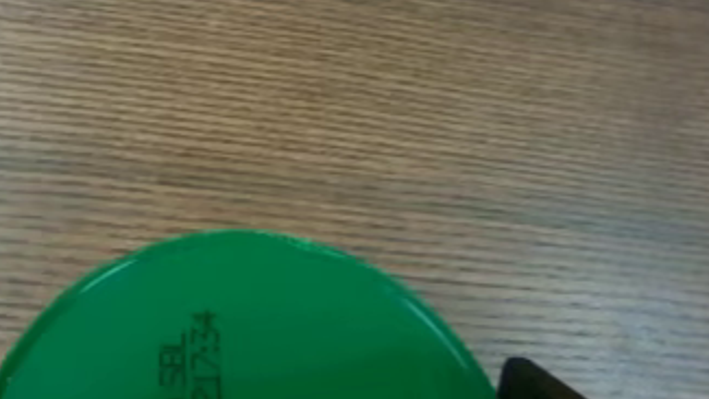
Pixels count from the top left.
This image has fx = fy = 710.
Need the farther of the surface at 162,134 and the surface at 275,345 from the camera.
=> surface at 162,134
Pick the farther one: the surface at 570,101 or the surface at 217,199.
=> surface at 570,101
I'm checking: the surface at 409,38 further than 130 millimeters from the camera? Return a boolean.
=> True
Quick one: depth of the surface at 500,206 in mm? Digits only.
=> 186
